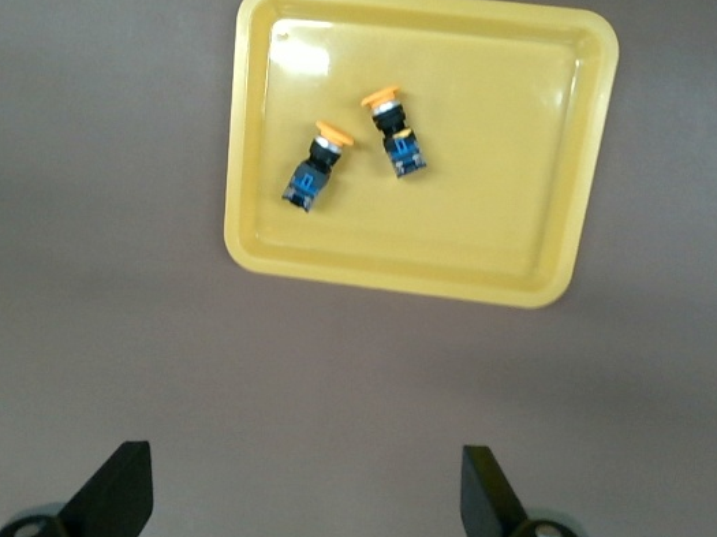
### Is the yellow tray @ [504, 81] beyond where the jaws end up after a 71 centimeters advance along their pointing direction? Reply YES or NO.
NO.

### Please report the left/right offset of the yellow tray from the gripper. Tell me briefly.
16.1 centimeters to the right or so.

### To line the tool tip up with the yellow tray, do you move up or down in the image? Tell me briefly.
Should be up.

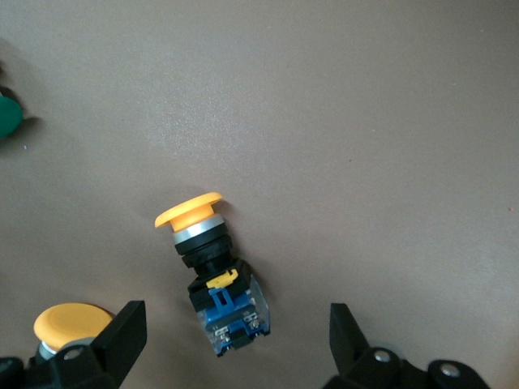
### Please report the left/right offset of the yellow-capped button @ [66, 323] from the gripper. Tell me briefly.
9.3 centimeters to the left or so.

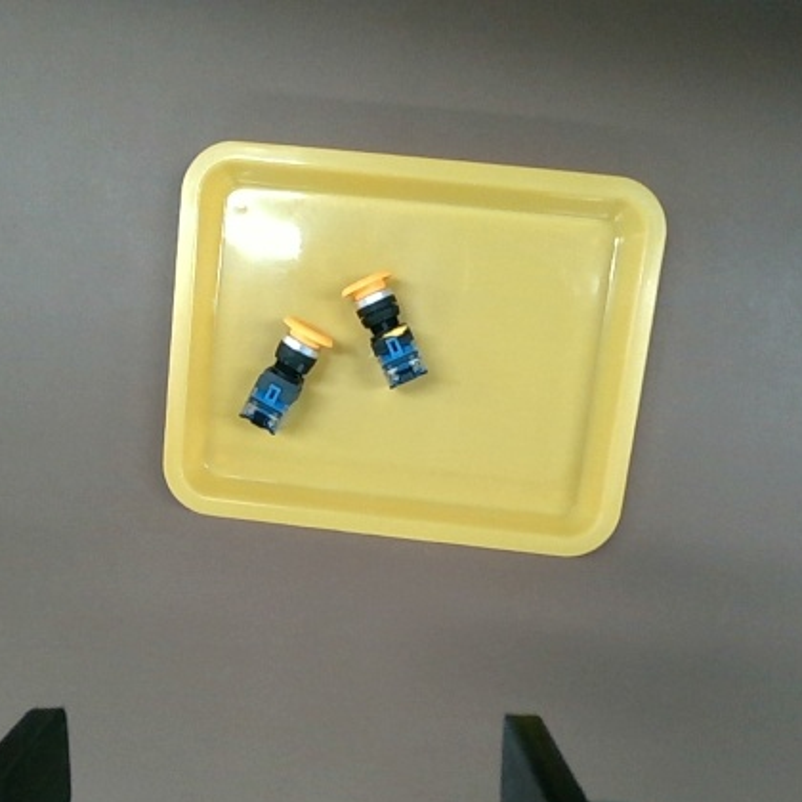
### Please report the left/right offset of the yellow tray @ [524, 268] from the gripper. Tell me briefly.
14.7 centimeters to the right or so.

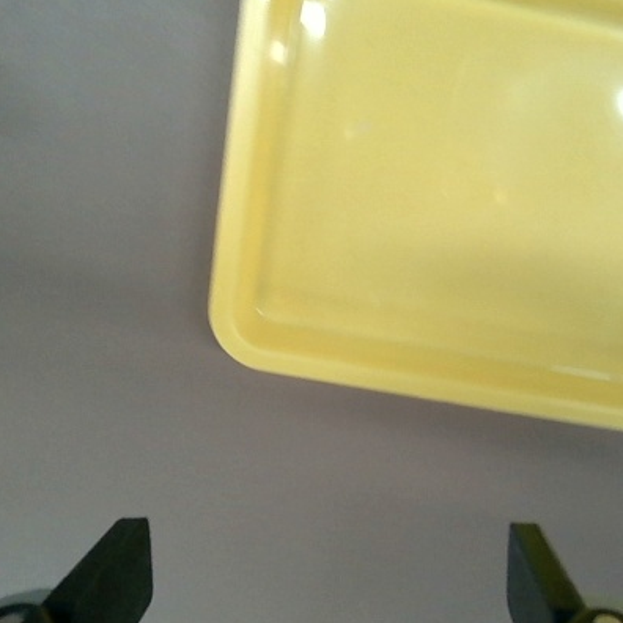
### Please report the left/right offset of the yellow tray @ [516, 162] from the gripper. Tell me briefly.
10.1 centimeters to the right or so.

